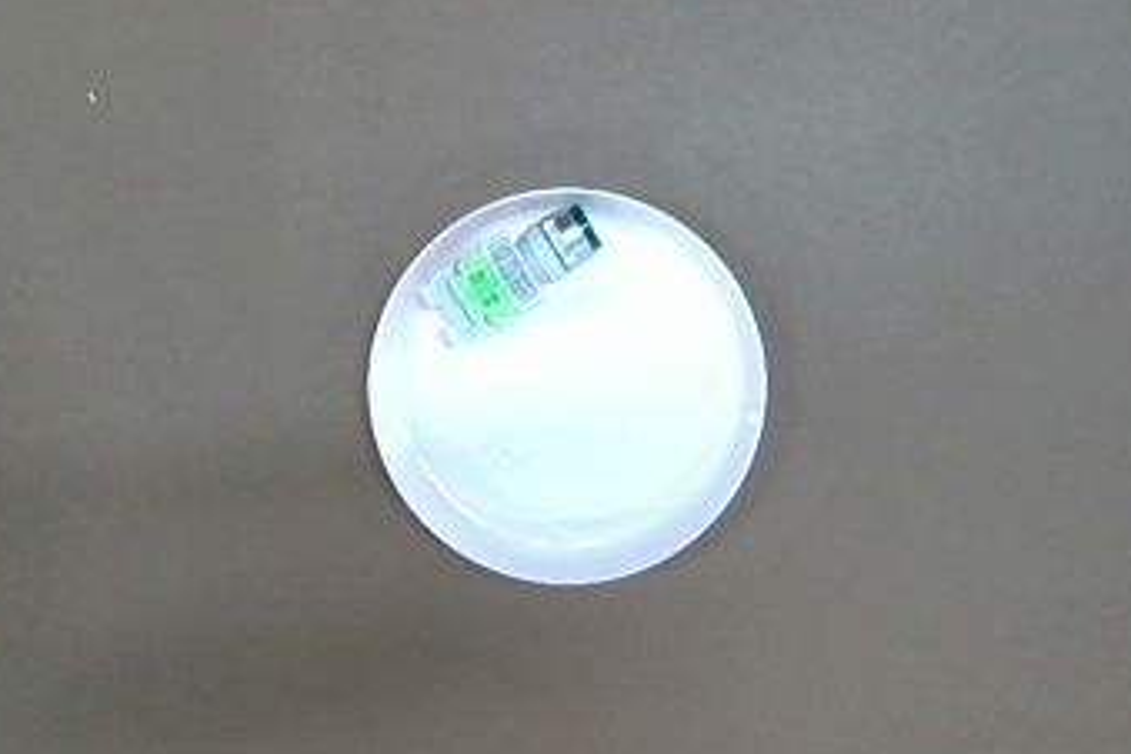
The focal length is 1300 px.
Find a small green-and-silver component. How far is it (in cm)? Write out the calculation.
Pixel: (498, 278)
Edge pixels: (442, 312), (591, 230)
Apparent size = √((591 − 442)² + (312 − 230)²) = 170 px
Physical size ≈ 7.7 cm
Distance from the camera = focal length × physical size ÷ apparent size = 1300 × 7.7 ÷ 170 = 58.9 cm
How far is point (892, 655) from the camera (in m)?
0.631
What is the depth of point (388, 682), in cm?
64.1
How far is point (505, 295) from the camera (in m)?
0.582
